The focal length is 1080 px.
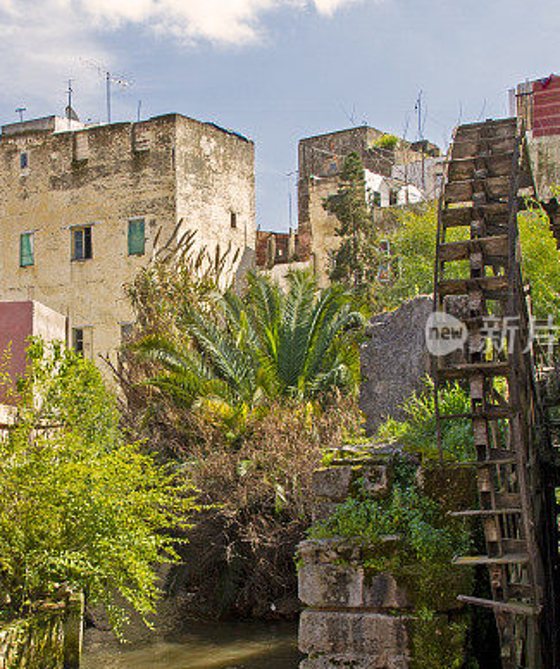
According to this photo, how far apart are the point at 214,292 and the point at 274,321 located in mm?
4987

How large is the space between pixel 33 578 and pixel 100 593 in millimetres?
945

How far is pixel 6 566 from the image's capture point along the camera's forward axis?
14.1m

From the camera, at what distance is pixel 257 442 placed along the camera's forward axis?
62.7ft

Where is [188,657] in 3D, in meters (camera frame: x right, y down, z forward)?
(-1.37, 4.83, 16.11)

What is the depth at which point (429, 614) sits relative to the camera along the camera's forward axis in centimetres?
932

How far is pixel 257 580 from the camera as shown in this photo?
18444 mm

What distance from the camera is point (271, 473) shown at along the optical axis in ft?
60.2

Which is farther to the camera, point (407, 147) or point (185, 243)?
point (407, 147)

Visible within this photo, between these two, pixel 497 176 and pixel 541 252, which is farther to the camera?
pixel 541 252

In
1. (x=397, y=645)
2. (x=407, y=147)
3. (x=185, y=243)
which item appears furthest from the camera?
(x=407, y=147)

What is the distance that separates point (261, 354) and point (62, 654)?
768cm

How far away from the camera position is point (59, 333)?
25.1 m

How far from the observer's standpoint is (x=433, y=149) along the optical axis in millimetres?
40463

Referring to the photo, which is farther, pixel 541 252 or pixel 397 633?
pixel 541 252

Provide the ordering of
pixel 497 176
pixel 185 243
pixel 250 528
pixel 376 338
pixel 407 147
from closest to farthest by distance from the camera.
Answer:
1. pixel 497 176
2. pixel 250 528
3. pixel 376 338
4. pixel 185 243
5. pixel 407 147

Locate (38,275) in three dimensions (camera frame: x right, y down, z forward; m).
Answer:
(-6.92, -1.71, 30.51)

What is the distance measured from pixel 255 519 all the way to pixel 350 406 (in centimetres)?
300

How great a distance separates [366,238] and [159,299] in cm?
733

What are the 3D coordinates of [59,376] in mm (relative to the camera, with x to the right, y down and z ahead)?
(-3452, 663, 16669)

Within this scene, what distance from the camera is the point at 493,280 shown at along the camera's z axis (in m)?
10.4

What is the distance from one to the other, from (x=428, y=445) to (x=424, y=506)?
0.90 m

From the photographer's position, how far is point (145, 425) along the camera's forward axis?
69.8ft
